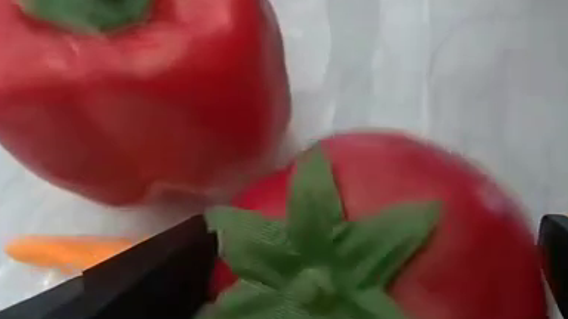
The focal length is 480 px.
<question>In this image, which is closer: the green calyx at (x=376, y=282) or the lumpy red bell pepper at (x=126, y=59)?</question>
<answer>The green calyx</answer>
